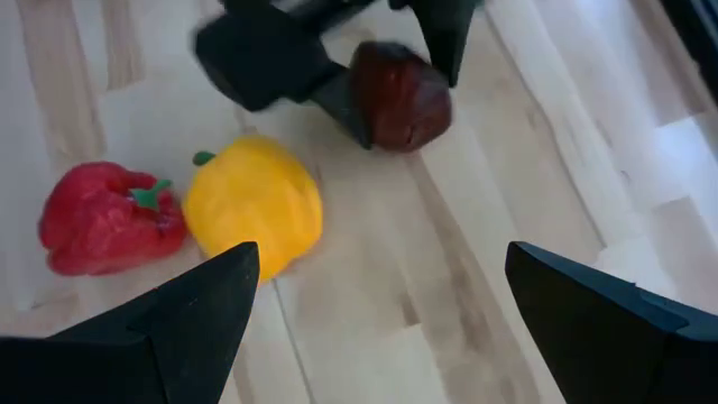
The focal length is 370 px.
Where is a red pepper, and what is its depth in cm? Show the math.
Location: (107, 216)
Endpoints: (90, 163), (125, 270)
Size in the image = √((125 - 90)² + (270 - 163)²) = 113 px
Real size ≈ 6.8 cm
Distance = focal length · real size / size in the image = 370 · 6.8 / 113 = 22.3 cm
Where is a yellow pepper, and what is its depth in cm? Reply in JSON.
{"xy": [252, 202], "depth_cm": 19.9}
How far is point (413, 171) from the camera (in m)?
0.270
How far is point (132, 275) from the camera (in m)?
0.258
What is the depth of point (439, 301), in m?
0.255
